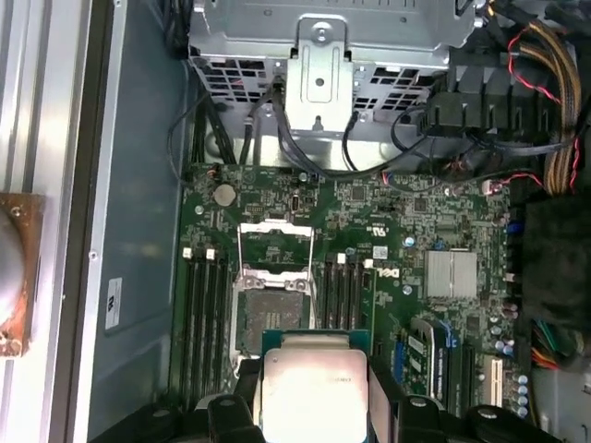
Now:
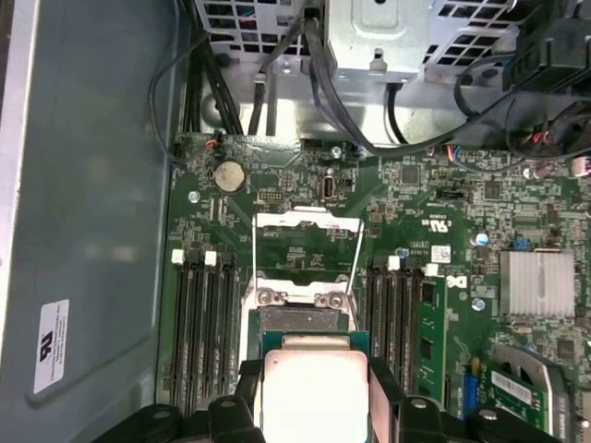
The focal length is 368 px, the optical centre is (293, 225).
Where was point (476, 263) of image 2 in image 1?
[407, 259]
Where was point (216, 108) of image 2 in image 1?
[216, 143]
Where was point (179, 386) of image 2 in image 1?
[188, 345]
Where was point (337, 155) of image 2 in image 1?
[304, 179]
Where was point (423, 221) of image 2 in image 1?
[367, 228]
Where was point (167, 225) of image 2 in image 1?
[180, 230]
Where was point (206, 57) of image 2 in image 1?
[208, 106]
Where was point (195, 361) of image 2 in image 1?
[199, 328]
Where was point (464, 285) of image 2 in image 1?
[397, 275]
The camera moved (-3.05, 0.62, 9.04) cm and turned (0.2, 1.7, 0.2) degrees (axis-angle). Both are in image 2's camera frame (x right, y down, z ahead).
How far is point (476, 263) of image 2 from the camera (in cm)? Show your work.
In image 1: (407, 259)
Lens distortion: small
Corrected for the turn = (407, 259) rotated by (-0.2, -1.7, -0.2) degrees = (395, 260)
Shift in x = 395 − 476 = -81 px
Pixels from centre = 395 − 293 = 102 px
Depth = (focal length × move right − pixels from centre × move ahead) ÷ shift = (368 × (-3.05) − 102 × 9.04) ÷ (-81) = (-1122.4 − 922.08) ÷ (-81) = -2044.48 ÷ (-81) = 25.2 cm
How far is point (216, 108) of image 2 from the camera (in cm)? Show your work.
In image 1: (216, 143)
Lens distortion: small
Corrected for the turn = (216, 143) rotated by (-0.2, -1.7, -0.2) degrees = (204, 144)
Shift in y = 144 − 108 = 36 px
Pixels from centre = 144 − 225 = -81 px
Depth = (focal length × move down − pixels from centre × move ahead) ÷ shift = (368 × 0.62 − (-81) × 9.04) ÷ 36 = (228.16 − (-732.24)) ÷ 36 = 960.4 ÷ 36 = 26.7 cm
